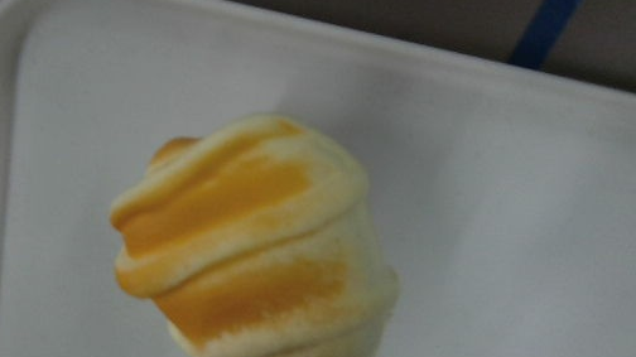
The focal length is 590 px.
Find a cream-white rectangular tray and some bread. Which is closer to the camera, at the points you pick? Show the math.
Cream-white rectangular tray: at (502, 167), depth ≈ 18.3 cm
Bread: at (245, 225), depth ≈ 11.9 cm
Comparison: 11.9 < 18.3
Closer: bread
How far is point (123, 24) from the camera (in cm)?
16.8
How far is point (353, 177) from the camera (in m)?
0.124
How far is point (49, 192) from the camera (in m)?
0.183
